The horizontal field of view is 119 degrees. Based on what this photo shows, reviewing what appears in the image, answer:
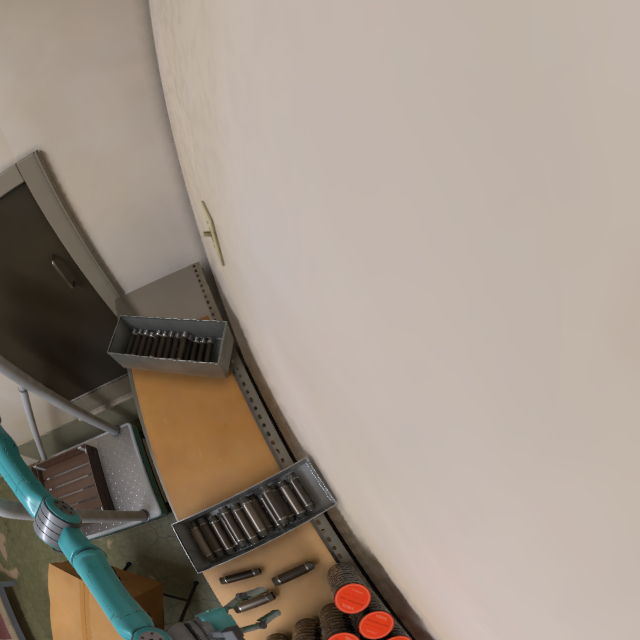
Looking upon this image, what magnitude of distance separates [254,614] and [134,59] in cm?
134.0

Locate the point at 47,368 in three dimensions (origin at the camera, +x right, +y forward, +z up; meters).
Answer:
(-1.236, 1.001, -0.220)

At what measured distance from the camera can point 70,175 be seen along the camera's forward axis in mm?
579

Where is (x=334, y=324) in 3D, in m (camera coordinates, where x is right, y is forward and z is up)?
(0.007, 0.156, -0.002)

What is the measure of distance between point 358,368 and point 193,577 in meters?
1.970

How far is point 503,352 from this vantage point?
62 mm

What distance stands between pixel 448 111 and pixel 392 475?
187 mm

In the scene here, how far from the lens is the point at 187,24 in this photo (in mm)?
168

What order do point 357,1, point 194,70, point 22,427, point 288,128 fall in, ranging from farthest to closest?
point 22,427
point 194,70
point 288,128
point 357,1

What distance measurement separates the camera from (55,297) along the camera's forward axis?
2.677 ft

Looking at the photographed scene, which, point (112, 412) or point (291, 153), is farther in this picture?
point (112, 412)

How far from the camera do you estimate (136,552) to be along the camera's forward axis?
125.9cm

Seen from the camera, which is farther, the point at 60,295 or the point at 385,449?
the point at 60,295

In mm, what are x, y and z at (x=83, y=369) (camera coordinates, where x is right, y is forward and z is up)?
(-1124, 1151, -235)

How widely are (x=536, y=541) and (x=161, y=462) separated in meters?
0.816

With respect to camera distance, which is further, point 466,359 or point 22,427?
point 22,427

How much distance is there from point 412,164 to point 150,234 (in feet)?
3.422

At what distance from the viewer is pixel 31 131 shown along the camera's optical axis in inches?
16.34

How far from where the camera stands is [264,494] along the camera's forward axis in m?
0.600

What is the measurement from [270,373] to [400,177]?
566mm

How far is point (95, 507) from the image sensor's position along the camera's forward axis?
1.177m

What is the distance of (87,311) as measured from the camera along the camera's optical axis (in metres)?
0.953

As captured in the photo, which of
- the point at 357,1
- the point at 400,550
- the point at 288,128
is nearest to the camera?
the point at 357,1
